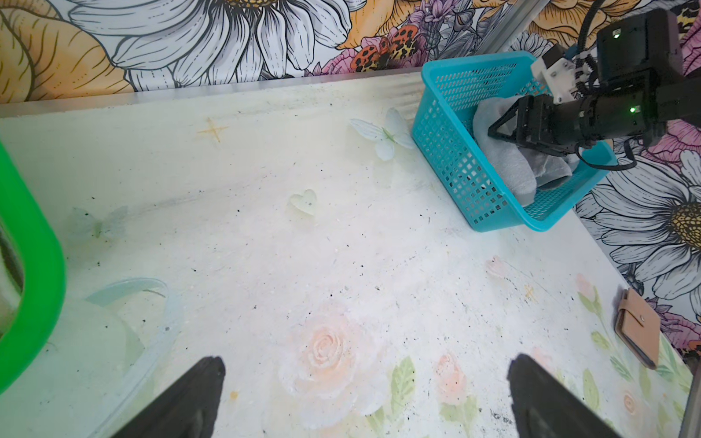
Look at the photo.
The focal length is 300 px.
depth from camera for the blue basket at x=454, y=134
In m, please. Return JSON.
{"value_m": 0.390}
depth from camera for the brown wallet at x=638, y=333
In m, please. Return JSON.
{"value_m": 0.471}
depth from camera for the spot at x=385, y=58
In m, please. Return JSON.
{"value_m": 0.542}
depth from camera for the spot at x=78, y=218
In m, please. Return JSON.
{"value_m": 0.282}
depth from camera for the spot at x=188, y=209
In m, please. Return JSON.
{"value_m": 0.318}
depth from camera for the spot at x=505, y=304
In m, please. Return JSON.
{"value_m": 0.417}
